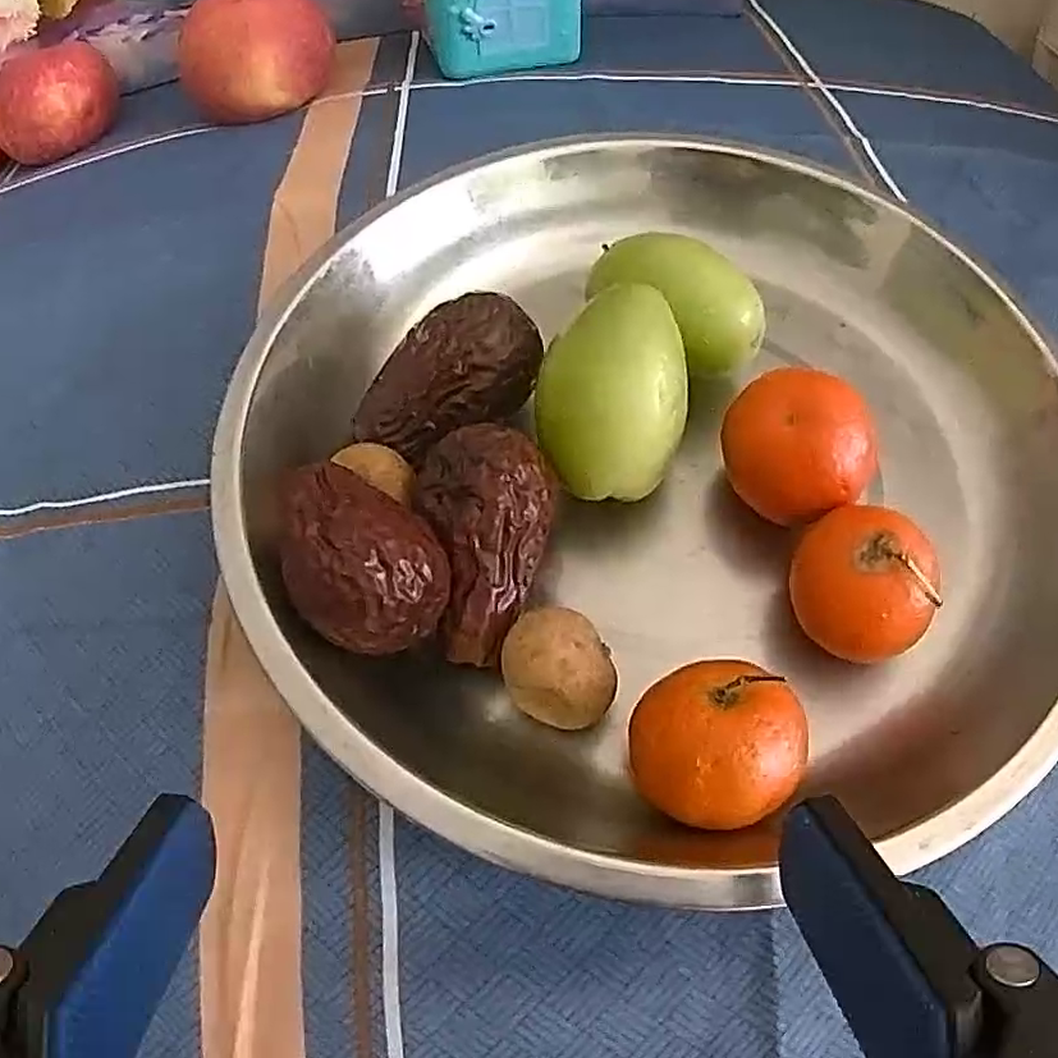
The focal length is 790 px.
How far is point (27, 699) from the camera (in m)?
0.19
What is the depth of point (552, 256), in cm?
23.9
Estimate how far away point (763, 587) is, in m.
0.18
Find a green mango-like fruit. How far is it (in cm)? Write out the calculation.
Pixel: (612, 379)
Edges: (536, 392), (687, 392)
Size in pixels = 687 − 536 = 151 px
Real size ≈ 3.5 cm
Distance from the camera = focal length × real size / size in pixels = 790 × 3.5 / 151 = 18.3 cm
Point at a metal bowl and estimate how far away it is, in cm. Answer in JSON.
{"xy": [931, 742], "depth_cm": 15.3}
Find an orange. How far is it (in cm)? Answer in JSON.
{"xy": [719, 737], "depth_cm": 14.0}
